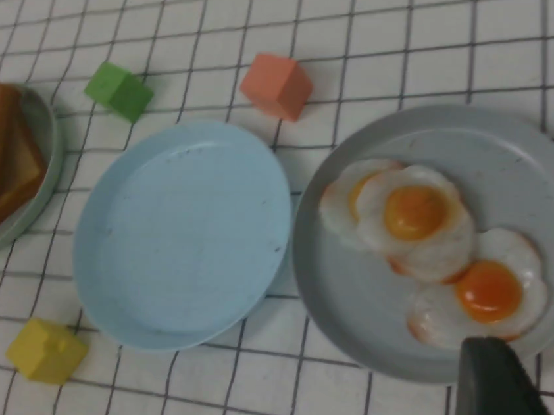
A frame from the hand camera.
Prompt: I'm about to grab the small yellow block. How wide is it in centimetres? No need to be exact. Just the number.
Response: 5

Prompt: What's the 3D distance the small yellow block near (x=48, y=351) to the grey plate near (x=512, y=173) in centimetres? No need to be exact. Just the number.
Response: 34

